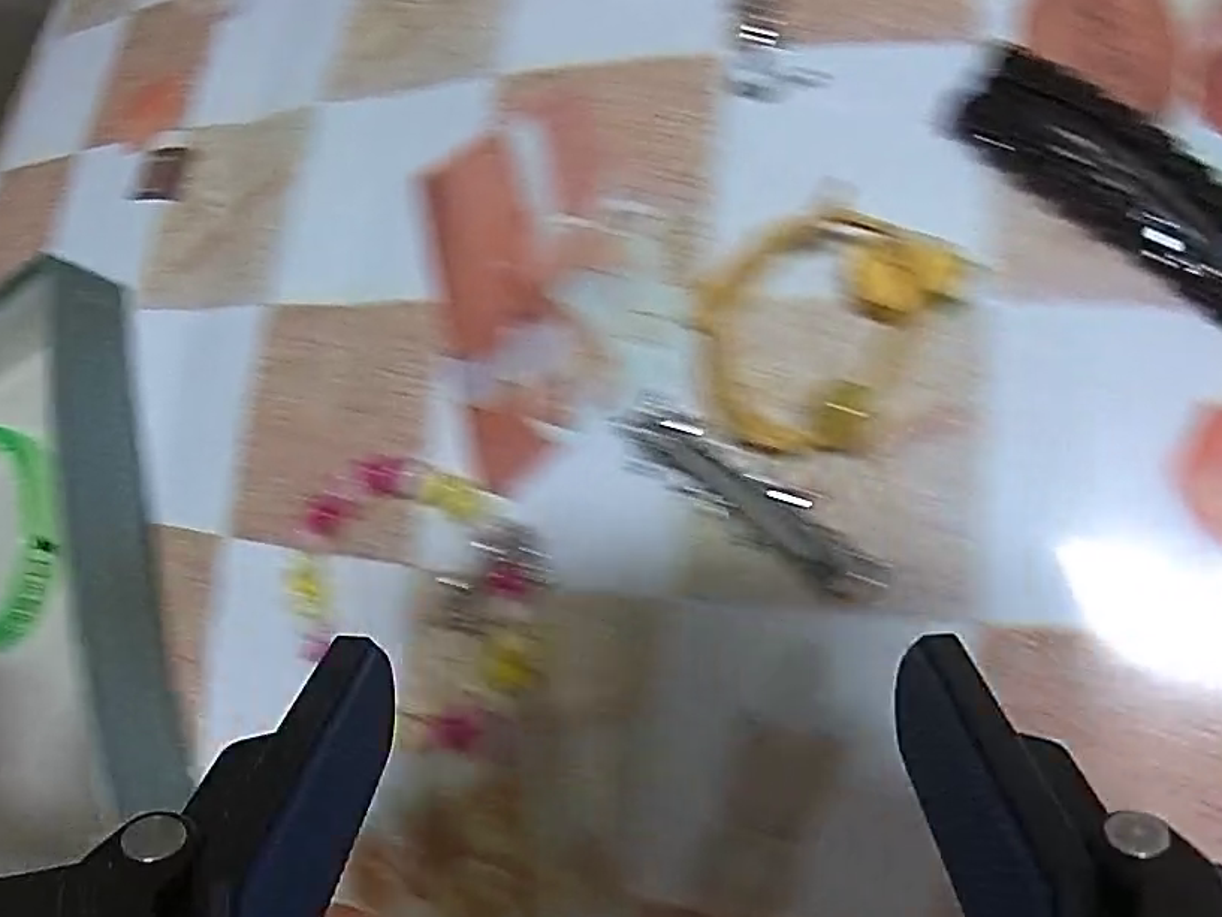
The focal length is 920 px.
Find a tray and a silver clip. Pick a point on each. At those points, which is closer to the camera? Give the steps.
Tray: at (106, 448), depth ~ 24.1 cm
Silver clip: at (757, 507), depth ~ 19.1 cm
Compare the depths: 19.1 < 24.1
Closer: silver clip
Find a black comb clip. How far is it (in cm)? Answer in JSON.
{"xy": [1116, 193], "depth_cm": 17.4}
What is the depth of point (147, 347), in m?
0.264
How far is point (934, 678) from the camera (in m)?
0.101
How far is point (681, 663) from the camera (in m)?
0.189
